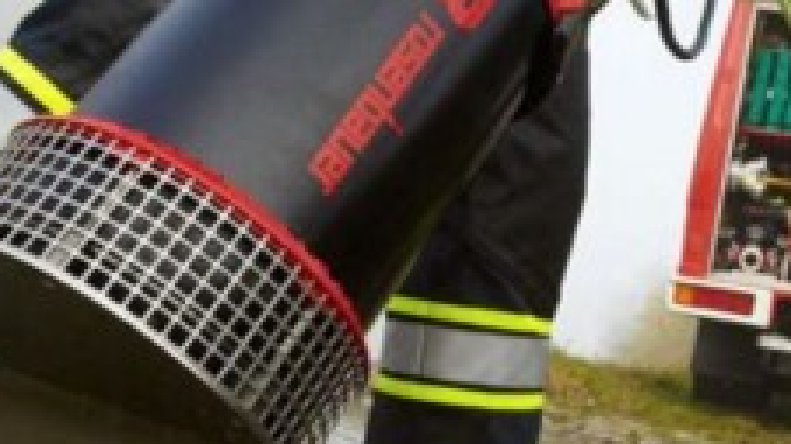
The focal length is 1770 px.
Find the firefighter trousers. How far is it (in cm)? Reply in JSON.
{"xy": [453, 274], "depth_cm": 195.0}
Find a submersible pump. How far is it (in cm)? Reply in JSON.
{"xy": [281, 131], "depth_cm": 138.8}
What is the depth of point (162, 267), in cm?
135.0
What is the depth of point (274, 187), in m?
1.384
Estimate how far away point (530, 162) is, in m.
1.960
